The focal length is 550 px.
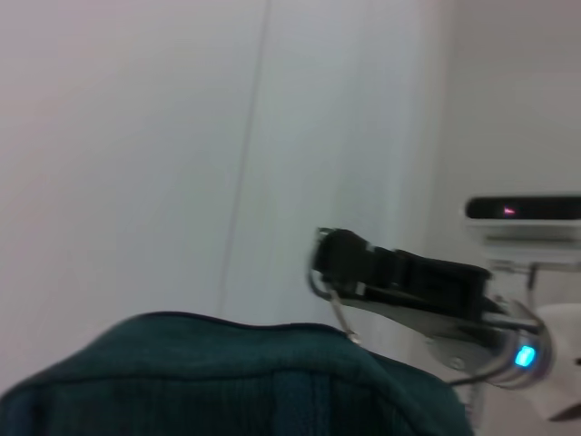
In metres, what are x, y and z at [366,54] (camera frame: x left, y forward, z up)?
(-0.143, 0.980, 0.292)

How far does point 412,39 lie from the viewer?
1178 mm

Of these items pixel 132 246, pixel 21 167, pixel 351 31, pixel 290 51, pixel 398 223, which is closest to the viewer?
pixel 21 167

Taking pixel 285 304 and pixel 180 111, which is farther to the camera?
pixel 285 304

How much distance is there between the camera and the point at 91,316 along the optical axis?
0.511 m

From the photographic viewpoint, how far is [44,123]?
443 mm

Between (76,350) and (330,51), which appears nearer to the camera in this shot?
(76,350)

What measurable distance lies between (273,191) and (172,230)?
0.205 meters

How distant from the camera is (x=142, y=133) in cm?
53.4

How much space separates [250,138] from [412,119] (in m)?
0.643

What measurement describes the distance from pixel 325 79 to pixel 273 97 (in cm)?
15.6

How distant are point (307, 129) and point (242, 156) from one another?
0.171 meters

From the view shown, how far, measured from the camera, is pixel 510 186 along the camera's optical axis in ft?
4.561

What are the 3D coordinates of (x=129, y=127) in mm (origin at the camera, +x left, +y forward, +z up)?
(145, 518, 87)

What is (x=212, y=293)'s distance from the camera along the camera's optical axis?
0.669 meters

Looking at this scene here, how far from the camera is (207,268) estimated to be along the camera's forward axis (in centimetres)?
65.2

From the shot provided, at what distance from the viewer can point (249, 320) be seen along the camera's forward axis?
0.750 meters

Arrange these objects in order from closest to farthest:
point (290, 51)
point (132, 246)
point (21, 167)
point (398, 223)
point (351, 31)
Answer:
point (21, 167), point (132, 246), point (290, 51), point (351, 31), point (398, 223)

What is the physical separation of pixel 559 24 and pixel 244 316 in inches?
46.74

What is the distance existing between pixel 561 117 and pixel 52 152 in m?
1.287

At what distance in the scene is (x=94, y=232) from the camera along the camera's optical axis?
0.502 metres

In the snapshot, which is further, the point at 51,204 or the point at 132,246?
the point at 132,246

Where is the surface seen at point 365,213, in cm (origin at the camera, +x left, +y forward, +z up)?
(-15.3, 105.5, 1.4)
